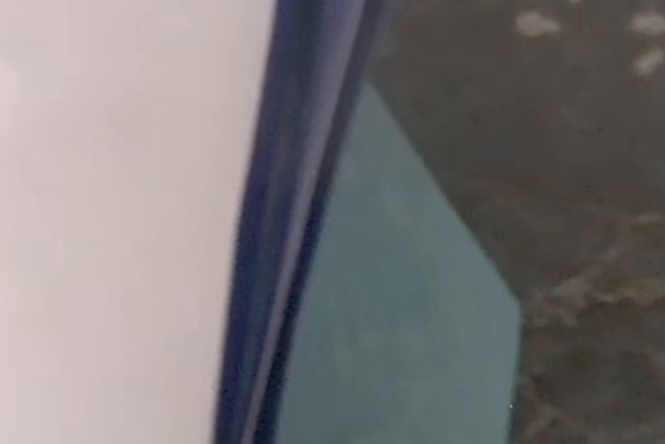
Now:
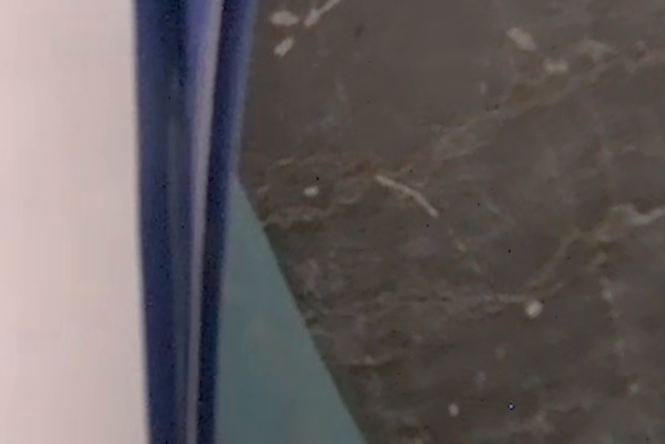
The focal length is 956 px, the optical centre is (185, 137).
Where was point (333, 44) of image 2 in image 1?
out of view
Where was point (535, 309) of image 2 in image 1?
out of view
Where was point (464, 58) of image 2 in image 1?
out of view
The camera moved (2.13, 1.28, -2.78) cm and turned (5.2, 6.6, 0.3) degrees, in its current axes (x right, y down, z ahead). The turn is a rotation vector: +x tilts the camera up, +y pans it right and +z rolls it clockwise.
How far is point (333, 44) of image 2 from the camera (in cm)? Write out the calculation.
Match in image 1: out of view, so can't triangulate
Depth by eye: about 12.4 cm
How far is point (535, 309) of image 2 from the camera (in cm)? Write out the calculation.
Match in image 1: out of view, so can't triangulate
Depth by eye: about 11.9 cm
